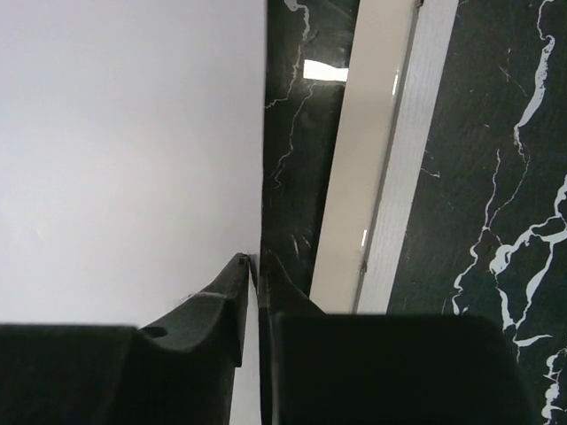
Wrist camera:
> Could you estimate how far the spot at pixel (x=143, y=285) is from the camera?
about 23.7 centimeters
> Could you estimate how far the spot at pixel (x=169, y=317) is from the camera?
about 8.4 centimeters
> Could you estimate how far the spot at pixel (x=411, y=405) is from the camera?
about 2.9 centimeters
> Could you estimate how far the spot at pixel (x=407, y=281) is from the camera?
about 25.1 centimeters
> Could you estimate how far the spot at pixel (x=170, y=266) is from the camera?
about 23.4 centimeters
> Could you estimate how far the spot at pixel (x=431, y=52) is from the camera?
about 21.0 centimeters
